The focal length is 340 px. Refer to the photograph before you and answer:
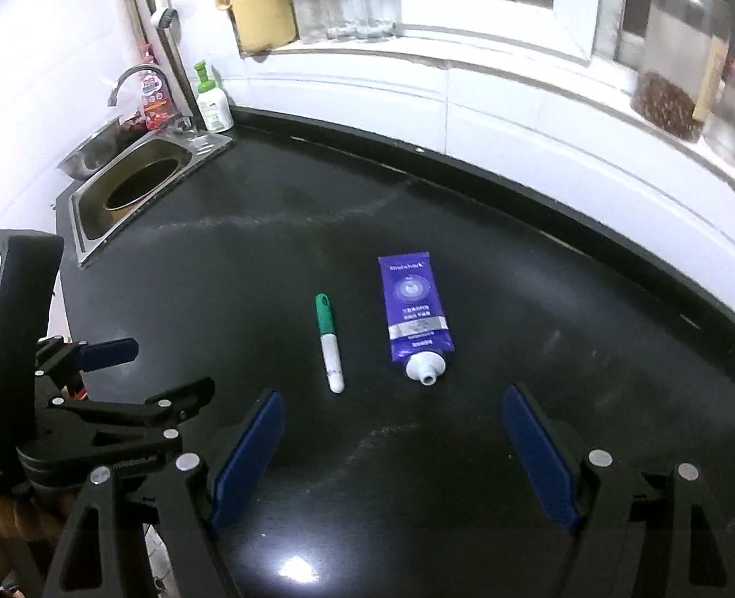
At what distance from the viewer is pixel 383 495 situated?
0.223 metres

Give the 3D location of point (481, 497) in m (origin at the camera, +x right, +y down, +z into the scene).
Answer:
(0.083, 0.149, 0.210)

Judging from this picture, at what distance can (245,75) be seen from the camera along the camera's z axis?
0.536 metres

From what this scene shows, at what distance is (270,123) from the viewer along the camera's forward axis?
579 millimetres

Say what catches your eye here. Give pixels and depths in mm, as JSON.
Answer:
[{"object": "green-capped white marker", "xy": [330, 342], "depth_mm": 295}, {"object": "steel sink", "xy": [202, 146], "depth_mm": 612}, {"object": "purple squeeze tube", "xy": [412, 307], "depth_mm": 303}, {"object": "green-topped soap bottle", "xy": [212, 101], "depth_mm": 587}]

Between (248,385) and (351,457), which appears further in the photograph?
(248,385)

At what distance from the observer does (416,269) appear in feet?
1.100

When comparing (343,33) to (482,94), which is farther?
(343,33)

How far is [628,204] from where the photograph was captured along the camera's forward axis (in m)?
0.261

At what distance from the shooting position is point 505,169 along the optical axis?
0.351m

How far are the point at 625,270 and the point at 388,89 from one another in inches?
14.48

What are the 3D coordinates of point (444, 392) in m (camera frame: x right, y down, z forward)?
(0.063, 0.077, 0.265)

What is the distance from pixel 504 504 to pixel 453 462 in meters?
0.054

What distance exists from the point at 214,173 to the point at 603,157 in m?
0.589

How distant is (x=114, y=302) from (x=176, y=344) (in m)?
0.169

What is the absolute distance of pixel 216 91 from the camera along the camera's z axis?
580 millimetres

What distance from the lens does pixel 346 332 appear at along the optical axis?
1.017ft

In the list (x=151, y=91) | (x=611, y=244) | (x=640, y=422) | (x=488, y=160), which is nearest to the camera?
(x=640, y=422)
